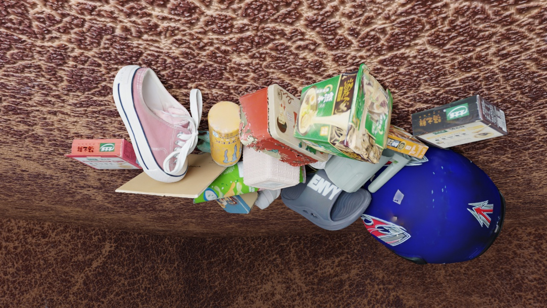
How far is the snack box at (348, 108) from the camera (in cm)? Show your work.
Edges: (361, 64), (361, 161)
Physical size across the view ≈ 14.0 cm
Size in pixels = 161 − 64 = 97 px
Focal length ≈ 390 px
Depth = focal length × physical size / size in pixels = 390 × 14.0 / 97 = 56.3 cm
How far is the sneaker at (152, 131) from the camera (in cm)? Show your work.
Edges: (153, 70), (153, 179)
Physical size across the view ≈ 16.3 cm
Size in pixels = 179 − 70 = 109 px
Depth = focal length × physical size / size in pixels = 390 × 16.3 / 109 = 58.3 cm
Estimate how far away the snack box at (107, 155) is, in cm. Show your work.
Edges: (64, 154), (135, 154)
Physical size across the view ≈ 15.2 cm
Size in pixels = 135 − 64 = 71 px
Depth = focal length × physical size / size in pixels = 390 × 15.2 / 71 = 83.5 cm
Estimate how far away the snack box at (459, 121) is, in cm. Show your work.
Edges: (412, 132), (503, 112)
Physical size across the view ≈ 15.4 cm
Size in pixels = √((503 − 412)² + (132 − 112)²) = 93 px
Depth = focal length × physical size / size in pixels = 390 × 15.4 / 93 = 64.6 cm
